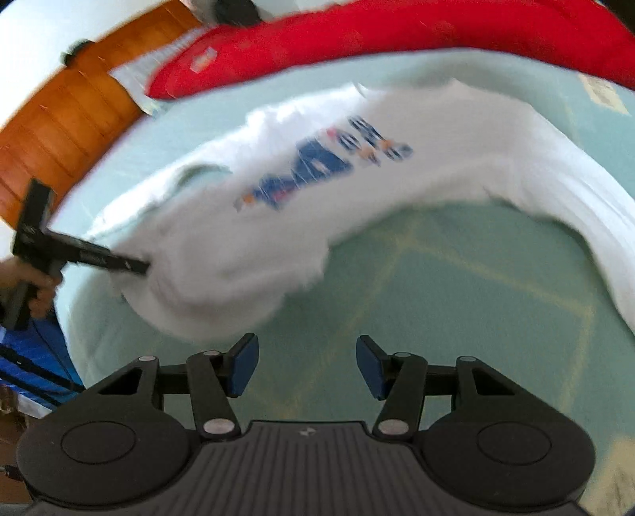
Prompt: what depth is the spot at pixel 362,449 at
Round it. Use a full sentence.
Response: As far as I can tell, the spot at pixel 362,449 is 0.05 m from the camera.

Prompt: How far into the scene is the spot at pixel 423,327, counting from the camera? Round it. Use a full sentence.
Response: Measured from the camera, the spot at pixel 423,327 is 0.17 m away.

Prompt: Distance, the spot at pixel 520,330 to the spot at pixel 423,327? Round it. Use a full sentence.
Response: Measured point to point, the spot at pixel 520,330 and the spot at pixel 423,327 are 0.07 m apart.

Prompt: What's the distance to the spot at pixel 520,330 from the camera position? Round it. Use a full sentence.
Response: The spot at pixel 520,330 is at a depth of 0.15 m.

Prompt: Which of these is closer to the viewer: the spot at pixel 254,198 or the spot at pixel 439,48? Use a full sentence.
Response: When the spot at pixel 254,198 and the spot at pixel 439,48 are compared by distance to the camera, the closer is the spot at pixel 254,198.

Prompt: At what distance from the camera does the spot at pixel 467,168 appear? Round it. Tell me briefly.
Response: The depth of the spot at pixel 467,168 is 0.23 m.

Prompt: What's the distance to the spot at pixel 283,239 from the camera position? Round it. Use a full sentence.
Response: Measured from the camera, the spot at pixel 283,239 is 0.26 m away.

